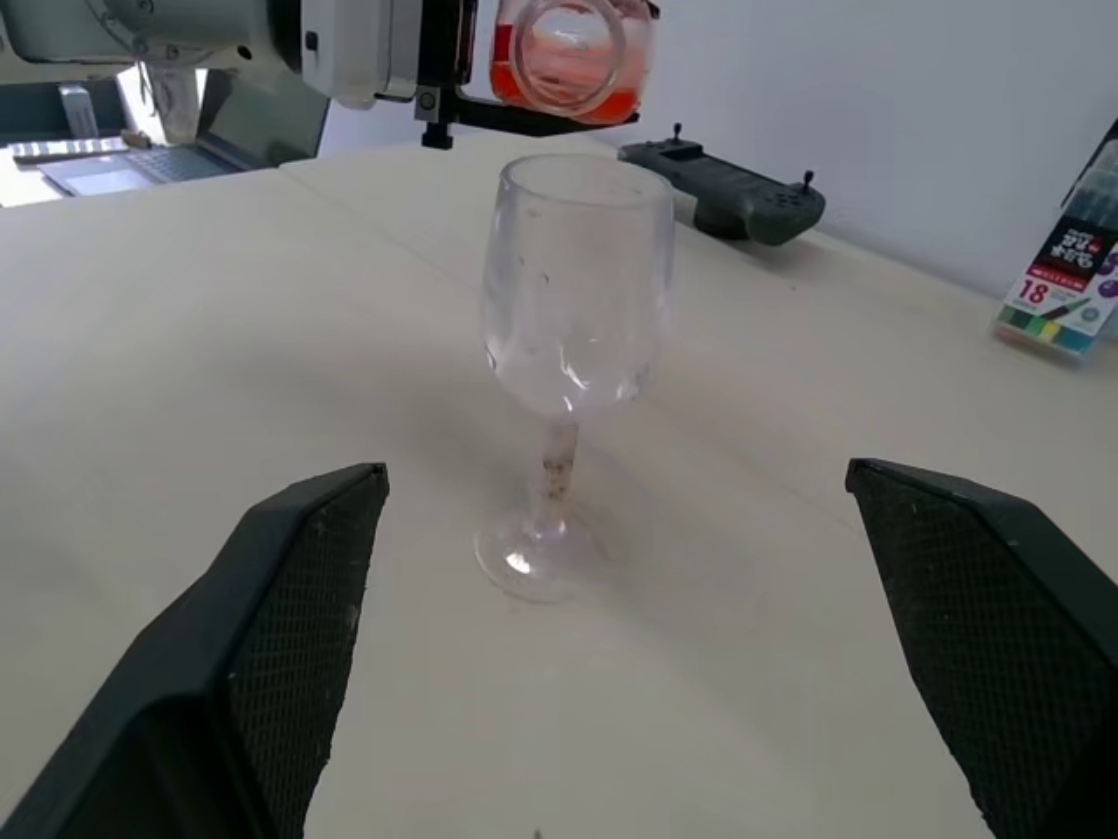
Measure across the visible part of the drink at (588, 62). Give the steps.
Physical size ≈ 5.6 cm
Endpoints: (489, 62), (648, 62)
Size in pixels = 648 - 489 = 159 px
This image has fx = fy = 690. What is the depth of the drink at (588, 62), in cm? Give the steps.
Depth = focal length * physical size / size in pixels = 690 * 5.6 / 159 = 24.3 cm
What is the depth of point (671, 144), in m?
0.69
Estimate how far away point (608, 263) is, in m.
0.22
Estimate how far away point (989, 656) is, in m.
0.07
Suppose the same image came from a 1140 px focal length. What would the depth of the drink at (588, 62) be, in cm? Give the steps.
Depth = focal length * physical size / size in pixels = 1140 * 5.6 / 159 = 40.2 cm
